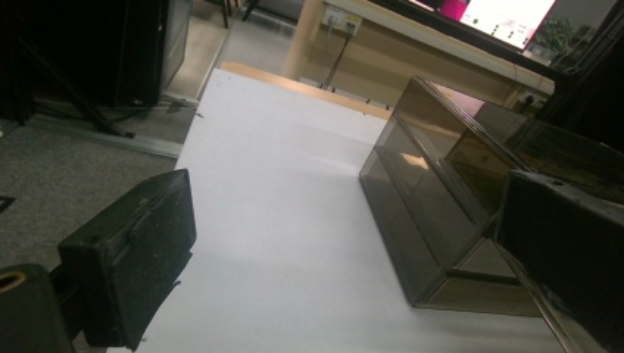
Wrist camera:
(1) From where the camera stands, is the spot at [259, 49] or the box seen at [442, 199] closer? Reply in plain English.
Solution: For the spot at [259, 49] versus the box seen at [442, 199], closer to the camera is the box seen at [442, 199].
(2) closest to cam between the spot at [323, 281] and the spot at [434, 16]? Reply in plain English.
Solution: Weighing the spot at [323, 281] against the spot at [434, 16] for camera distance, the nearer is the spot at [323, 281].
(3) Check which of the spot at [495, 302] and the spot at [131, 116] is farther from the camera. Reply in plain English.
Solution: Of the spot at [495, 302] and the spot at [131, 116], the camera is farther from the spot at [131, 116].
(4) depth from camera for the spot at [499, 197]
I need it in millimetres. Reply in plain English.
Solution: The spot at [499, 197] is at a depth of 157 millimetres.
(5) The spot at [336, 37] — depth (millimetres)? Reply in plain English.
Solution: The z-distance from the camera to the spot at [336, 37] is 1267 millimetres.
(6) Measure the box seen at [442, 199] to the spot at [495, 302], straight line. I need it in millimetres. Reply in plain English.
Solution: The direct distance between the box seen at [442, 199] and the spot at [495, 302] works out to 80 millimetres.
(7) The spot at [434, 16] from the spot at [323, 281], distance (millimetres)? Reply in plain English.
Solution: The distance separating the spot at [434, 16] and the spot at [323, 281] is roughly 1099 millimetres.
